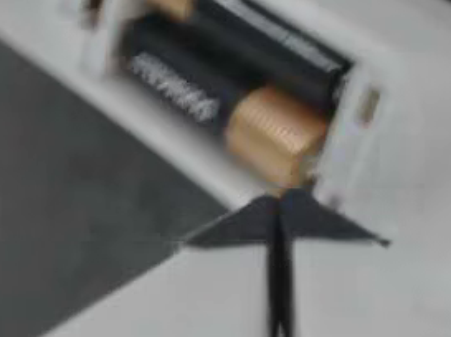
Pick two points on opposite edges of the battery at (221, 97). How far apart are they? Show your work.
True span ≈ 1.3 cm
Edges: (201, 126), (244, 64)
Span in the image = √((244 − 201)² + (126 − 64)²) = 75 px
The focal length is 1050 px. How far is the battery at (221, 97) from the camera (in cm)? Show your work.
Depth = focal length × true span ÷ span in the image = 1050 × 1.3 ÷ 75 = 18.2 cm
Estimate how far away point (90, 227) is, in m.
0.247
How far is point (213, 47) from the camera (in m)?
0.183
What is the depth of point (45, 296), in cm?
26.4
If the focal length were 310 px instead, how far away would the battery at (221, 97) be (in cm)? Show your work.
Depth = focal length × true span ÷ span in the image = 310 × 1.3 ÷ 75 = 5.4 cm
